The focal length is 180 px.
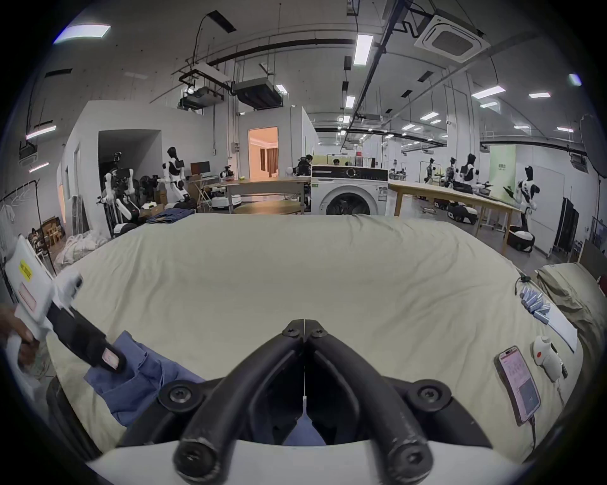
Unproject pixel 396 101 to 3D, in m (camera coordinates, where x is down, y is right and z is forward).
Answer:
(-6.737, 4.438, 6.036)

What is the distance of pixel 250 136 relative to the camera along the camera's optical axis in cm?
586.7

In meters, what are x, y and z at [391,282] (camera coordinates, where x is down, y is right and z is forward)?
(0.094, 0.208, 0.384)

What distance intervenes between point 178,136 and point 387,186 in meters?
5.70

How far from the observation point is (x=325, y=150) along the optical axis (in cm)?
721.9

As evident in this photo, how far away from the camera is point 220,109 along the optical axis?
4.64 meters

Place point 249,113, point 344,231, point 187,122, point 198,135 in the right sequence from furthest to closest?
point 249,113, point 198,135, point 187,122, point 344,231

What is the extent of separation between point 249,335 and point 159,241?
67.5 cm

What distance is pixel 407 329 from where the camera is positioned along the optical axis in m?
0.26

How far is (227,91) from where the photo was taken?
4158 mm

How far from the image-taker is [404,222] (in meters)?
0.81

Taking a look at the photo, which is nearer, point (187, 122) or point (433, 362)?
point (433, 362)

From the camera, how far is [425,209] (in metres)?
3.72

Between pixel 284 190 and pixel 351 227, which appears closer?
pixel 351 227

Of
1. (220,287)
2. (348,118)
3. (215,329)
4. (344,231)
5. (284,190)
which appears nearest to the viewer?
(215,329)

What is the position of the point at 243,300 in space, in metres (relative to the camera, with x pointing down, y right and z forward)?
(0.118, -0.123, 0.343)

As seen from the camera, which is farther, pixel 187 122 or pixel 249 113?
pixel 249 113

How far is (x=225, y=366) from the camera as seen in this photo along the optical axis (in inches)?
8.07

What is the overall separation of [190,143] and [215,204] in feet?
9.29

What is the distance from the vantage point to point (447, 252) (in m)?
0.50

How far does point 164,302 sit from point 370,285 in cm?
47.2

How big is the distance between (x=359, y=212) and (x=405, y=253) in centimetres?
90.9

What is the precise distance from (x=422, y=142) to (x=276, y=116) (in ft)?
19.85
